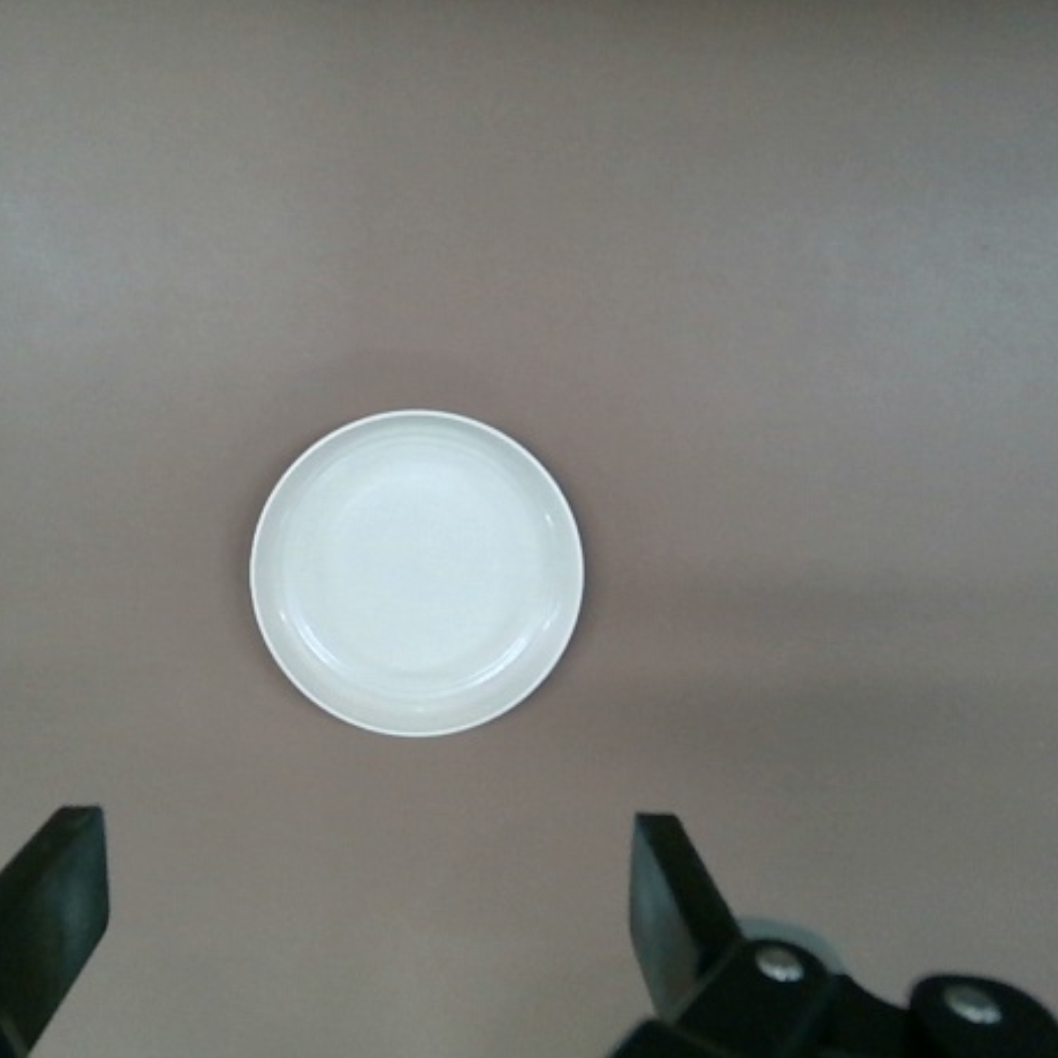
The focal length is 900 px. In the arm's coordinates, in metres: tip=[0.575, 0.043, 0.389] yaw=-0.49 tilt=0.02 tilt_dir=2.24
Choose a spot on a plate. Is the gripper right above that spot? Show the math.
Plate: pixel (416, 555)
Where the gripper would land: (422, 536)
Error right in the picture: about -0.004 m
Error up in the picture: about -0.012 m
Picture right, in the arm's axes = (cos(yaw), sin(yaw)) = (cos(-0.49), sin(-0.49)) = (0.882, -0.471)
Picture up, in the arm's axes = (-sin(yaw), cos(yaw)) = (0.471, 0.882)
Move = error right * picture right + error up * picture up = -0.004 * (0.882, -0.471) + (-0.012) * (0.471, 0.882) = (-0.009, -0.009) m
Target = tip + move = (0.575, 0.043) + (-0.009, -0.009) = (0.566, 0.034) m
Length of the move = sqrt((-0.009)^2 + (-0.009)^2) = 0.013 m
Lined up (within 0.02 m)? 0.013 < 0.02, so yes
